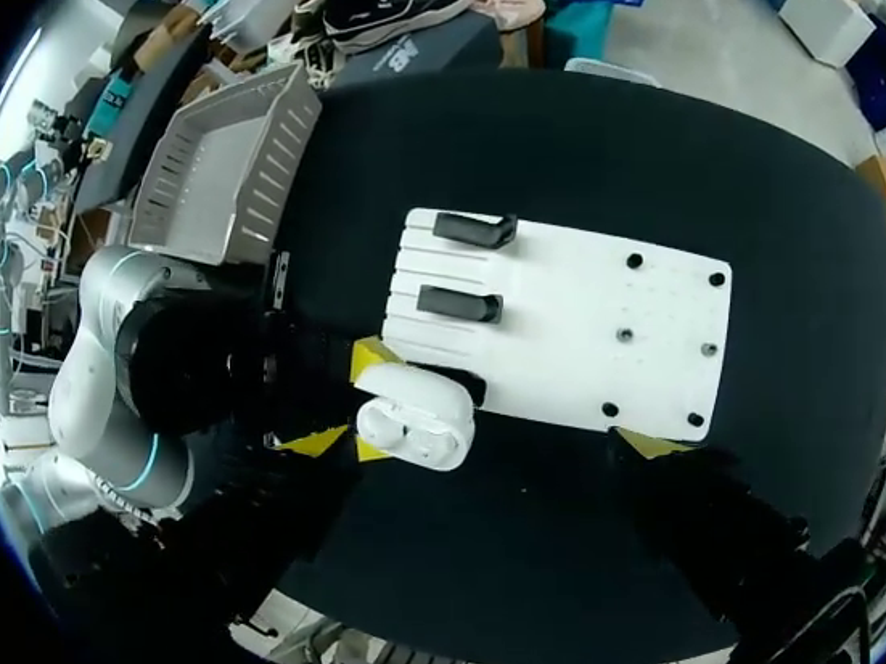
How wide is the board, so I know how far to open the claw? (in centimeters) -> 15.9 cm
what is distance of the board to the camera
(in centimeters) -> 26.2 cm
For this image, determine the depth of the case. (in centimeters) -> 12.9 cm
